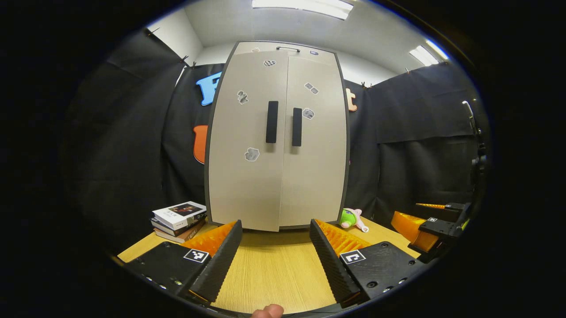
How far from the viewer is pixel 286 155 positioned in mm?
407

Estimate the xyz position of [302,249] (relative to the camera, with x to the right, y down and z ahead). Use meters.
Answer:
(0.080, 0.391, 0.438)

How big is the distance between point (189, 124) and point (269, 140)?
29.34 inches

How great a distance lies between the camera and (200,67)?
79.8cm

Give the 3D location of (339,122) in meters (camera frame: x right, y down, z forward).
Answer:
(0.201, -0.149, 0.448)

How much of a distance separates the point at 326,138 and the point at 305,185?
7.23 inches

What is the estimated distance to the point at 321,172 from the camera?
0.434 meters

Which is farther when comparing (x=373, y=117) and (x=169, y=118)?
(x=373, y=117)

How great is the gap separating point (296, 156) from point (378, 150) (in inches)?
38.08

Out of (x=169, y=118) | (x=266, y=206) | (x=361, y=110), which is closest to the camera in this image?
(x=266, y=206)

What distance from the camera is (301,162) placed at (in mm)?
419

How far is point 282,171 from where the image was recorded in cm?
38.2

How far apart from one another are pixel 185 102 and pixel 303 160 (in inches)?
37.95

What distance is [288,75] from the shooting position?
0.405m

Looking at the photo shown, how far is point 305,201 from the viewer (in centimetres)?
42.5

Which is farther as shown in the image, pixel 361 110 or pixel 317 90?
pixel 361 110

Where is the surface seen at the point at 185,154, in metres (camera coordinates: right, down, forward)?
(-0.631, -0.041, 0.773)

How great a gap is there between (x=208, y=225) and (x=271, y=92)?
2.323 feet

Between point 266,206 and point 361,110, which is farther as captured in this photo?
point 361,110

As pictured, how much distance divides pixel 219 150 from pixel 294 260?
48.7 centimetres

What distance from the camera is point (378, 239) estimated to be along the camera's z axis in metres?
0.439

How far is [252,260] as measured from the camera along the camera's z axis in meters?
0.358

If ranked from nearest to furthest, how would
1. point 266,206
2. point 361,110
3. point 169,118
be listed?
point 266,206 < point 169,118 < point 361,110
